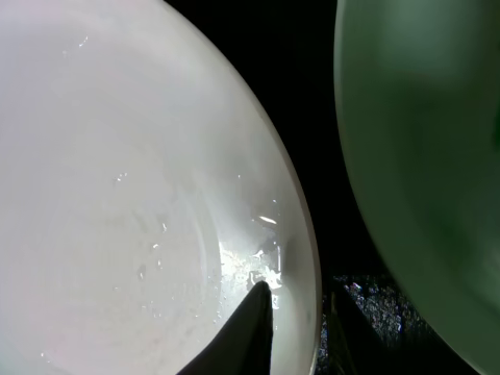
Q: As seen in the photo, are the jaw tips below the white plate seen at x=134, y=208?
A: yes
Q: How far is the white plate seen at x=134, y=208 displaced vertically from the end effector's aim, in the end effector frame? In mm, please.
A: up 19 mm
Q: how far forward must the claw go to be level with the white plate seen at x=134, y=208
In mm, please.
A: 24 mm
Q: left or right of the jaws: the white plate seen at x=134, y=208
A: left
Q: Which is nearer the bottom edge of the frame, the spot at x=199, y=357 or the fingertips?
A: the spot at x=199, y=357
